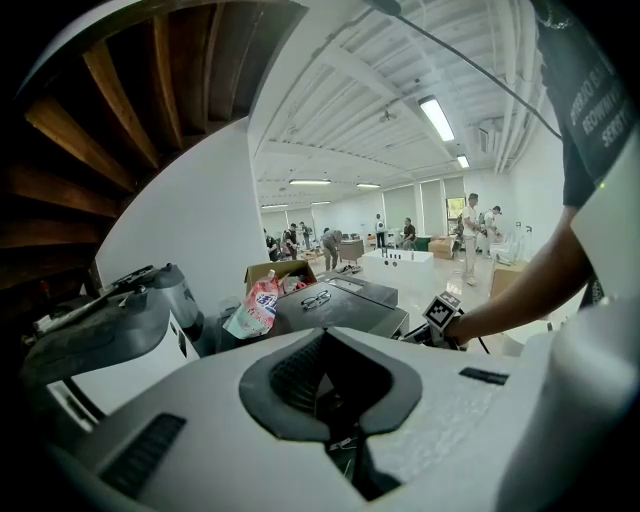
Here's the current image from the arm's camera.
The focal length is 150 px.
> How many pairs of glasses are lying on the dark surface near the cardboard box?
One pair
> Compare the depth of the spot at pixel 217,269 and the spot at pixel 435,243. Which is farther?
spot at pixel 435,243
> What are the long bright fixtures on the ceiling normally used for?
Lighting the room
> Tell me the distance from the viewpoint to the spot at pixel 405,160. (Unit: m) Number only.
3.28
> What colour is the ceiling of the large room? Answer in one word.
White
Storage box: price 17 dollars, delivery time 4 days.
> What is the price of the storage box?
The storage box costs 17 dollars.
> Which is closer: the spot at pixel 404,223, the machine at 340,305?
machine at 340,305
